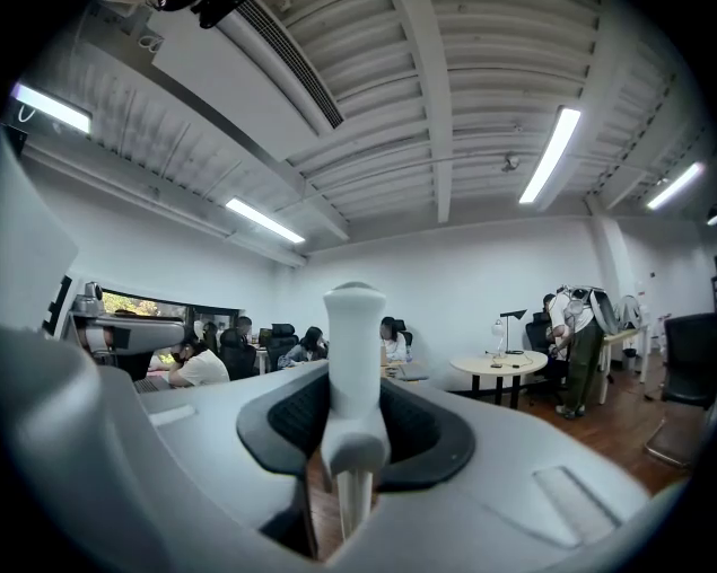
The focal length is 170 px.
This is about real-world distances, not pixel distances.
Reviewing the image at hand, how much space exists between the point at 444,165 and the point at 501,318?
2054 mm

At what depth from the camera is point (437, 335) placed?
2234mm

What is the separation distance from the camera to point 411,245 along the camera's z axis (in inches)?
101.81

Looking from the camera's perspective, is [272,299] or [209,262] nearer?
[209,262]

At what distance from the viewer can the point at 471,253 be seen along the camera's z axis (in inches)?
86.52

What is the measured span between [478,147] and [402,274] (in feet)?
6.379

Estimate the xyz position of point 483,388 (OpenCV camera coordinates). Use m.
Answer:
(1.742, 1.438, 1.856)

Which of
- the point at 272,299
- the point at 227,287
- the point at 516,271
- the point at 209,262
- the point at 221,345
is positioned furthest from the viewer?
the point at 272,299

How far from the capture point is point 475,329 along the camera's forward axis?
6.676ft

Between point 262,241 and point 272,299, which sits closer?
point 262,241

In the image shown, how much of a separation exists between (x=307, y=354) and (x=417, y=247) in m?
2.155

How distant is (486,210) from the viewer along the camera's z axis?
2.103m

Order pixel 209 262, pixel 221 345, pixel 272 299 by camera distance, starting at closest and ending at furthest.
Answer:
pixel 221 345 → pixel 209 262 → pixel 272 299

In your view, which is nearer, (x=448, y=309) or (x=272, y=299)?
(x=448, y=309)

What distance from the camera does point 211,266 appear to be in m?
2.401

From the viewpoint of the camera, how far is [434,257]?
2415 millimetres

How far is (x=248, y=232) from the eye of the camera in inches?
89.03

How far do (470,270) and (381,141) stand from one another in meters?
2.006

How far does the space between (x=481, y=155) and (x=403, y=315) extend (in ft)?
7.061

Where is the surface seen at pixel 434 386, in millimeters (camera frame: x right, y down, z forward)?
(1080, 1440, 2133)

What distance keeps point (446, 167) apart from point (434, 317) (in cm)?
188.0

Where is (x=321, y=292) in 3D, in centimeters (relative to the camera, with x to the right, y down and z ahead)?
(-69.4, 11.7, 312.6)

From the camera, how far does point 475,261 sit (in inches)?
84.95
